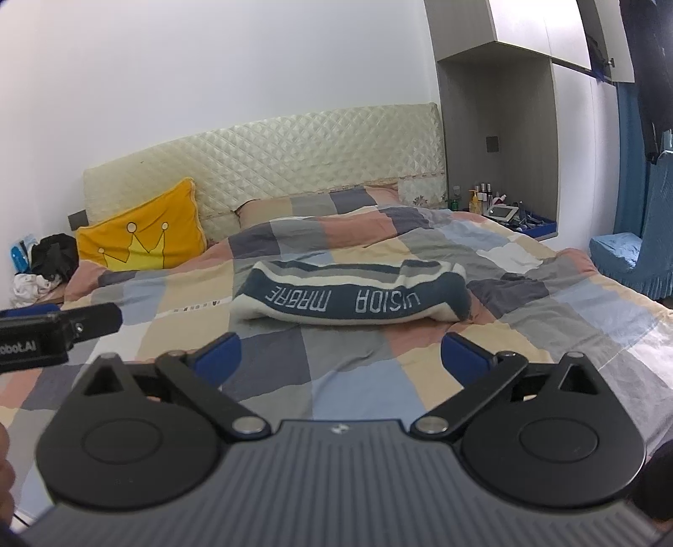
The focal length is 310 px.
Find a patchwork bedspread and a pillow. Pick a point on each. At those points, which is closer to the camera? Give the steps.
Patchwork bedspread: at (541, 304), depth ≈ 54.3 cm
Pillow: at (335, 202), depth ≈ 125.8 cm
Depths: 54.3 < 125.8
Answer: patchwork bedspread
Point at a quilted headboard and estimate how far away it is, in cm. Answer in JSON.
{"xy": [281, 156], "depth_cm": 128.4}
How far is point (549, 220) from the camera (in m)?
1.271
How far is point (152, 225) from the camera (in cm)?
111.0
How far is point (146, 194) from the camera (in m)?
1.181
